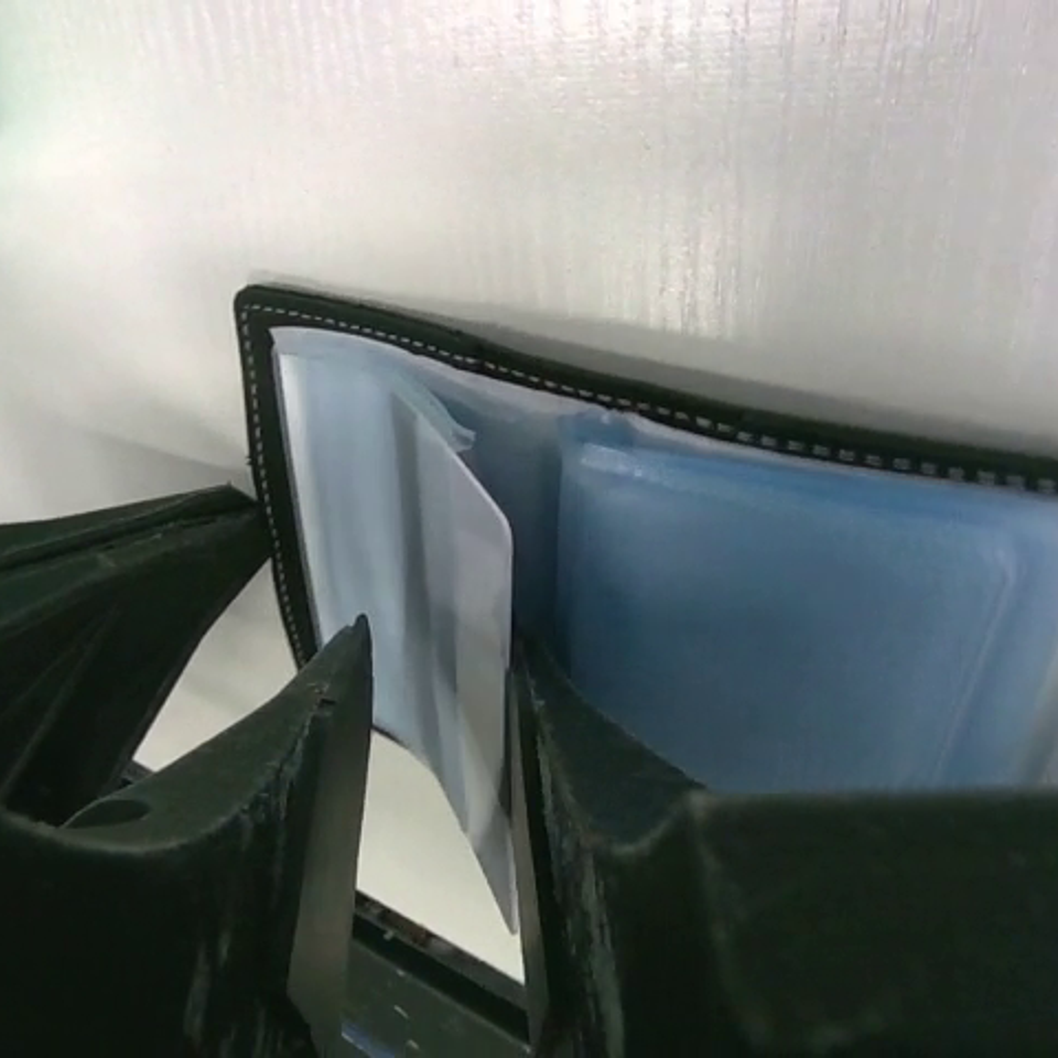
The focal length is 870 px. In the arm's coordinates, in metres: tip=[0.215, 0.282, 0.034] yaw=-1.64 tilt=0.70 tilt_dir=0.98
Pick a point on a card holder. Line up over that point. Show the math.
Card holder: pixel (869, 611)
Spot straight below the gripper: (457, 630)
Gap right in the image ≈ 0.063 m
Gap up in the image ≈ 0.028 m
Image right, in the arm's axes = (cos(yaw), sin(yaw)) = (cos(-1.64), sin(-1.64)) = (-0.069, -0.998)
Image up, in the arm's axes = (-sin(yaw), cos(yaw)) = (0.998, -0.069)
Move = gap right · image right + gap up · image up = 0.063 · (-0.069, -0.998) + 0.028 · (0.998, -0.069) = (0.024, -0.065) m
New position = tip + move = (0.215, 0.282) + (0.024, -0.065) = (0.239, 0.217) m
Length of the move = √(0.024² + (-0.065)²) = 0.069 m
Lined up before moving (within 0.02 m)? 0.069 ≥ 0.02, so no
